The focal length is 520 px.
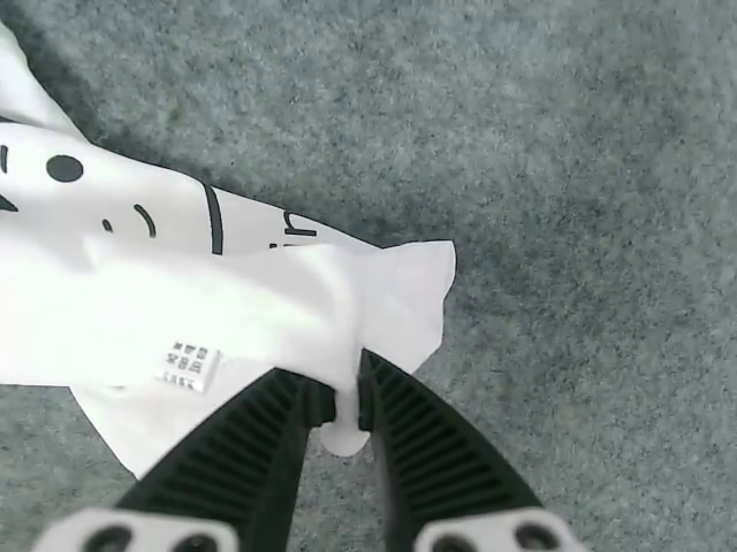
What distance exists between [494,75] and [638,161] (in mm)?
77

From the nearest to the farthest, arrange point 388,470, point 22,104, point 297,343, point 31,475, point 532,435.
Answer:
point 388,470 < point 297,343 < point 22,104 < point 31,475 < point 532,435

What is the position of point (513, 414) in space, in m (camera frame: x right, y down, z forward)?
(0.063, 0.065, 0.246)

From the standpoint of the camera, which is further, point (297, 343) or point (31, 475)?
point (31, 475)

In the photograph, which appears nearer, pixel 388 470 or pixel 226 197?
pixel 388 470

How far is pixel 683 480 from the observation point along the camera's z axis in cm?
27.1

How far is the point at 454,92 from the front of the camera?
213 mm

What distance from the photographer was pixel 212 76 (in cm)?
19.7

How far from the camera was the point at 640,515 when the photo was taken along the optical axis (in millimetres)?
270

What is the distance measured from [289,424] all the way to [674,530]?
267 millimetres

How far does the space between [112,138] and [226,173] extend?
42 millimetres

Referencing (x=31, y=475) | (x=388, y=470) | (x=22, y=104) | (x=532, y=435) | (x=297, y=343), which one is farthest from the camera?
(x=532, y=435)

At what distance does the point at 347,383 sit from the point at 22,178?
0.126 meters

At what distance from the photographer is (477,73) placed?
214 mm

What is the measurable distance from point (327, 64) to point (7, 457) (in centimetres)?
20.4

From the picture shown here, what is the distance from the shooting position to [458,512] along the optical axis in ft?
0.264

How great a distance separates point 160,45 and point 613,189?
195mm

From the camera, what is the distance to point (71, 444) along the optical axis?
0.699 ft

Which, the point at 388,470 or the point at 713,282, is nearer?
the point at 388,470

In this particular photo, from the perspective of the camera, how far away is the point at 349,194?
21.4cm

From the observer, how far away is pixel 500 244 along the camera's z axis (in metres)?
0.229

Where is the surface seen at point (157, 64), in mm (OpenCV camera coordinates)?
(-82, -78, 193)

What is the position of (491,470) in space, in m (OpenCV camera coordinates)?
(0.019, 0.033, 0.089)
